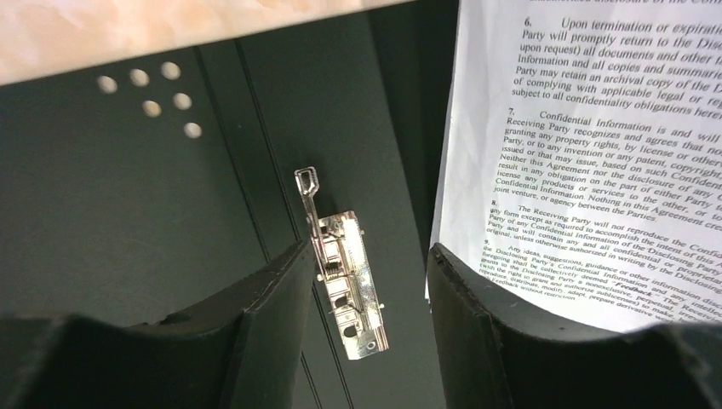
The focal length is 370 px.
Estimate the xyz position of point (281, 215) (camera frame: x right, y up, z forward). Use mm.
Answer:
(-49, -6, 211)

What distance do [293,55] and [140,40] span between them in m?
0.07

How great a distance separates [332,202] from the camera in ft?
0.71

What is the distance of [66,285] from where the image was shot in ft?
0.64

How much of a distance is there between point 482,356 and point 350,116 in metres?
0.16

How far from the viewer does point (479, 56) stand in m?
0.21

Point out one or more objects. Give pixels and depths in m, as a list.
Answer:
- clip [367, 273]: 0.230 m

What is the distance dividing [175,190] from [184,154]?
0.02m

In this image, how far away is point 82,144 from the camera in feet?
0.59

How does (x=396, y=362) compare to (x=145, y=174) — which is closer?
(x=145, y=174)

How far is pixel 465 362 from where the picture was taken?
85mm

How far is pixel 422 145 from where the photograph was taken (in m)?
0.22

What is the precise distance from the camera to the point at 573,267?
21.5cm

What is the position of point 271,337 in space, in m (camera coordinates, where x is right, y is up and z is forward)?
(-0.022, -0.031, 0.086)

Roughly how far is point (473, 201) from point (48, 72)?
0.23 m

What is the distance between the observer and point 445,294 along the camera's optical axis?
10.6 centimetres

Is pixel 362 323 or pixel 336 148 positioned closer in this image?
pixel 336 148

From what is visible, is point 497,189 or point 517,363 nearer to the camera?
point 517,363
